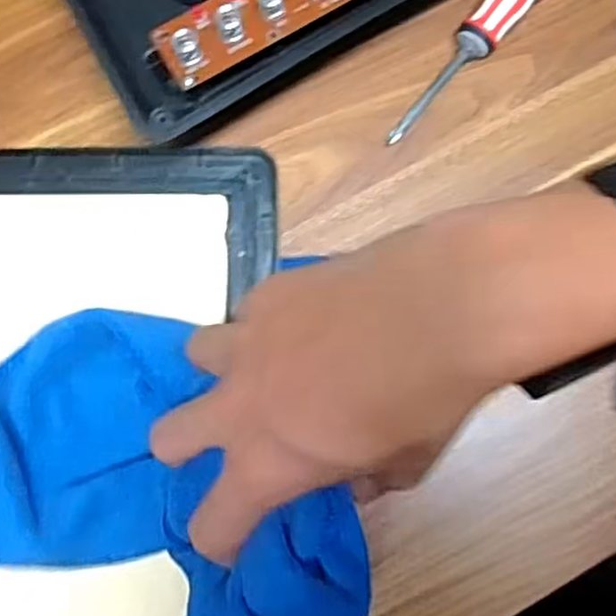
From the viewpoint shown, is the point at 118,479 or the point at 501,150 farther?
the point at 501,150

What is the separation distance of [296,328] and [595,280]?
0.324ft

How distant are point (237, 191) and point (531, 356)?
0.709 feet

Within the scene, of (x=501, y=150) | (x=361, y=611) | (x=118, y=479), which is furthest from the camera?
(x=501, y=150)

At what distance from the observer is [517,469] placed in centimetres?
38.2

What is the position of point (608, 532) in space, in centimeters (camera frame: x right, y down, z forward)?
(15.2, 11.0, 37.9)

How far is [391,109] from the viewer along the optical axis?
0.400 m

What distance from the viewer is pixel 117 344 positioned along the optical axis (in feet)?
1.152

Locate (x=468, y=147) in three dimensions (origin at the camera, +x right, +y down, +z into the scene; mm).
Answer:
(92, -94, 398)

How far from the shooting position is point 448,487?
0.383 metres

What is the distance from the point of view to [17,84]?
404mm

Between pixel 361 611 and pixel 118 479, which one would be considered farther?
pixel 118 479

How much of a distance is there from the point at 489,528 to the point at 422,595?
4.7 centimetres

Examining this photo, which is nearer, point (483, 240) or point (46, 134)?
point (483, 240)

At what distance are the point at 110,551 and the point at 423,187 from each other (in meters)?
0.243

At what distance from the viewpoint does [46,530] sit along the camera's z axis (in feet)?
1.141

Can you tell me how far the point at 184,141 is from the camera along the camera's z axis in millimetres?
404

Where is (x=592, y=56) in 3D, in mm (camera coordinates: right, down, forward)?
(169, -150, 402)

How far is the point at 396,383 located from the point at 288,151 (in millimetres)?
210

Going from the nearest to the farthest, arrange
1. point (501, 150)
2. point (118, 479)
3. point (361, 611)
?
point (361, 611)
point (118, 479)
point (501, 150)

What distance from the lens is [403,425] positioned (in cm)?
23.2

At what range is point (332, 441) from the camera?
0.239m

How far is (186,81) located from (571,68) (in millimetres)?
226
